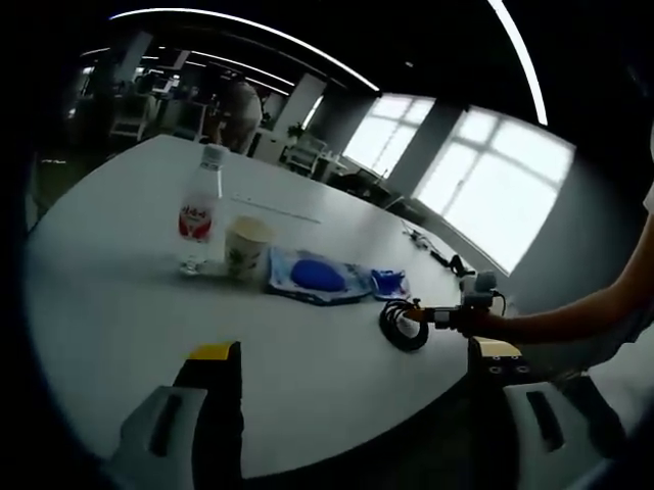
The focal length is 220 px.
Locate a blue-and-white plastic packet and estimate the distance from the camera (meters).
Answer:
[316,279], 0.381 meters

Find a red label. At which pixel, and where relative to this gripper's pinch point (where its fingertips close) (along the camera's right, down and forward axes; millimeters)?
[201, 210], offset (-168, -98, 82)

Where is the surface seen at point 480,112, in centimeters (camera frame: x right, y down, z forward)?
(186.8, -196.4, 215.4)

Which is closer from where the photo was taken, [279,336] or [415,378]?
[279,336]

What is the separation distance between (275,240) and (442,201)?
8.524ft

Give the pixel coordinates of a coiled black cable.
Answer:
(401, 326)

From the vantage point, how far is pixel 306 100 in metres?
4.388

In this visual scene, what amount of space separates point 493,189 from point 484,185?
0.125 meters

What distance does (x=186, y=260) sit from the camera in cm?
23.4

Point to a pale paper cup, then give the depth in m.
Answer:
(246, 248), 0.264 m

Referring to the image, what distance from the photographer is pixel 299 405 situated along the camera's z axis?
18.4 cm

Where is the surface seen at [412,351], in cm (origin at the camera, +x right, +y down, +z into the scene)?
(11.8, 18.4, 35.7)

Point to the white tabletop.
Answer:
(123, 306)

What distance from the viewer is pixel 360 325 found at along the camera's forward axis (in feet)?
1.170

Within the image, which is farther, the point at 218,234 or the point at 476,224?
the point at 476,224

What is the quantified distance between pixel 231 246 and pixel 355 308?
0.240 m

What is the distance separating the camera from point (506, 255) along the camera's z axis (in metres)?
1.845

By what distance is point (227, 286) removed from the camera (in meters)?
0.271

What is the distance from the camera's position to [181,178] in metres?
0.434

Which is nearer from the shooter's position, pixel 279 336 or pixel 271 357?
pixel 271 357

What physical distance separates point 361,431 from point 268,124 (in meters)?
5.995

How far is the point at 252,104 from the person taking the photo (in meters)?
1.881
